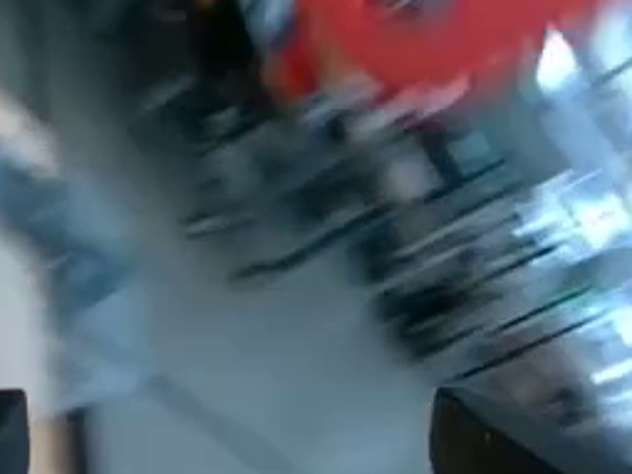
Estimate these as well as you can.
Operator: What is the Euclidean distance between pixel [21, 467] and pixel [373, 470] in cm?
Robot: ~433 centimeters
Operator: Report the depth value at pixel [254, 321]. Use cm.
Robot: ~383 centimeters
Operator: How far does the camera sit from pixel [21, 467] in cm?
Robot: ~9 centimeters
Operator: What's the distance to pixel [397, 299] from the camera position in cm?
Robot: ~500 centimeters
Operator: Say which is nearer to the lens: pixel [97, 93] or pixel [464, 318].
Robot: pixel [97, 93]
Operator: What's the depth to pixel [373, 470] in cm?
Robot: ~425 centimeters
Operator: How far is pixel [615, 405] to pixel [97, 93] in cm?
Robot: ~311 centimeters
